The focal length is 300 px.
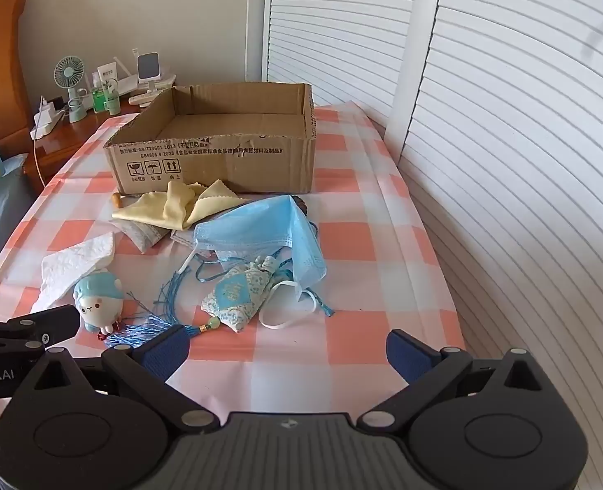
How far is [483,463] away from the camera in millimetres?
37

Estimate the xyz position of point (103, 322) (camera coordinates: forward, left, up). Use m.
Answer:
(0.211, 0.166, -0.063)

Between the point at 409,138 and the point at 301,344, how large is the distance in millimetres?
401

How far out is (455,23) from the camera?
303mm

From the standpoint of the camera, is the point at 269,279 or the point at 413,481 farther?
the point at 269,279

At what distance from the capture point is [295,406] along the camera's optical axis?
0.639 feet

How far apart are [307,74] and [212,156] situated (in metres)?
0.62

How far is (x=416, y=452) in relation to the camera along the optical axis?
0.143ft

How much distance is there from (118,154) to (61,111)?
661mm

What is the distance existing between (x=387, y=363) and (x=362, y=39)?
618 mm

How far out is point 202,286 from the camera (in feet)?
0.89

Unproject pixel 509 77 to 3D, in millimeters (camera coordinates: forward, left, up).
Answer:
(270, -258, 209)

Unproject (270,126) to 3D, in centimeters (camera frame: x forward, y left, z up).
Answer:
(48.5, 5.0, 19.9)

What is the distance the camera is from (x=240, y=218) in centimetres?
27.4

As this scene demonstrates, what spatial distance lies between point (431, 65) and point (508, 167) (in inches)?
7.54

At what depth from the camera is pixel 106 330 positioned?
0.714 feet

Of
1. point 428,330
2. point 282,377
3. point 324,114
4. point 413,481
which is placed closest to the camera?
point 413,481

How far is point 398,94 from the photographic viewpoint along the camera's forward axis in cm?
46.0

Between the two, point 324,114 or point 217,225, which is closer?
point 217,225

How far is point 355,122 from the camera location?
1.801 ft

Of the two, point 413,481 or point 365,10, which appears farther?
point 365,10

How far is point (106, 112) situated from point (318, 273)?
873mm

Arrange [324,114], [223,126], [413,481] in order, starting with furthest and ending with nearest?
1. [324,114]
2. [223,126]
3. [413,481]
